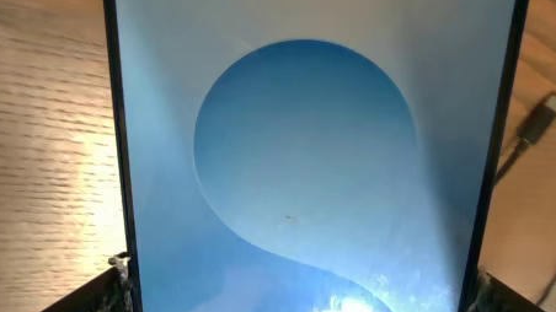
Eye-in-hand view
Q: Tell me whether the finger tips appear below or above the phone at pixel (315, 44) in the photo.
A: below
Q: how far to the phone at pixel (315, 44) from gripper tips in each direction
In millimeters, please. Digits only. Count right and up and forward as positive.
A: +3, +58, +1
